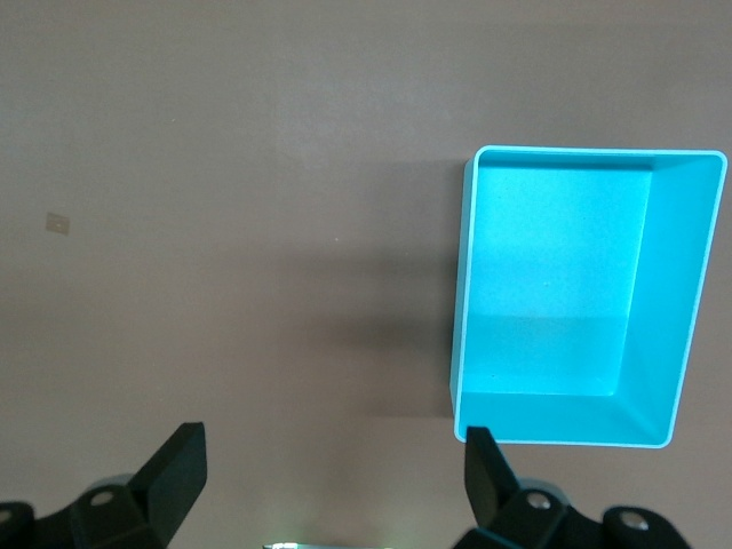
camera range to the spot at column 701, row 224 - 17.3 inches
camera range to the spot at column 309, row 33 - 19.5 inches
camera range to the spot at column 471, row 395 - 22.9 inches
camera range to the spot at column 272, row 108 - 20.2 inches
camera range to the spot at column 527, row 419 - 20.8 inches
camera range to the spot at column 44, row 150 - 21.0 inches
